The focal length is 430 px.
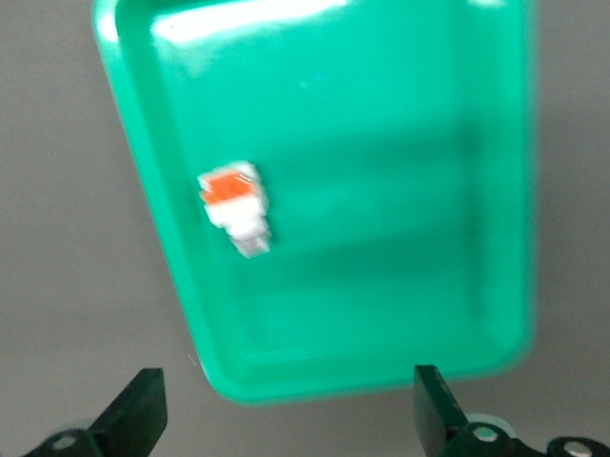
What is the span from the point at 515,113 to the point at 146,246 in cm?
28.7

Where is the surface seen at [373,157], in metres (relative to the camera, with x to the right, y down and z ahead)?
(0.050, -0.052, 0.316)

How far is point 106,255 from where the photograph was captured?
35.0cm

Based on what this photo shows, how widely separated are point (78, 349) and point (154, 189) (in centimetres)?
18.4

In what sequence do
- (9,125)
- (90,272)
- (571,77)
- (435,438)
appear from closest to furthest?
1. (435,438)
2. (571,77)
3. (9,125)
4. (90,272)

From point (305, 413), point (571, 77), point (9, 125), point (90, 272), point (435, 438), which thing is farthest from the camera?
point (305, 413)

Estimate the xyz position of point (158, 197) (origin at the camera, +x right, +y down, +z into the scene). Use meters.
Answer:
(-0.101, -0.022, 0.302)

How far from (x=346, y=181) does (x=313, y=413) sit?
22.4 centimetres

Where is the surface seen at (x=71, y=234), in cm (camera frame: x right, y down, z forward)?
(-18.4, 0.4, 34.5)

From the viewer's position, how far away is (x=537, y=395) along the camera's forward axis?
0.387 m

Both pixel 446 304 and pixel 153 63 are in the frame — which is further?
pixel 446 304

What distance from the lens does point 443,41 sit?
288 millimetres

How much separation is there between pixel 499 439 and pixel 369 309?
26.0 centimetres

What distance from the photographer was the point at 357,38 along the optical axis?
289 mm

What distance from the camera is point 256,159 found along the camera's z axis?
1.048 ft

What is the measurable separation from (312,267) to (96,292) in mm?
182

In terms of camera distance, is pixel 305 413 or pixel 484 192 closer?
pixel 484 192

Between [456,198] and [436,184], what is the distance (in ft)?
0.065

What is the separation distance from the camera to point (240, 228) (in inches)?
12.11

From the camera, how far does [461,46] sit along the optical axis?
289mm

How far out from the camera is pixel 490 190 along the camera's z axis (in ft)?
1.019

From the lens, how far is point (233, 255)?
0.345 meters

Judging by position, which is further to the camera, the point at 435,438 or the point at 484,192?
the point at 484,192
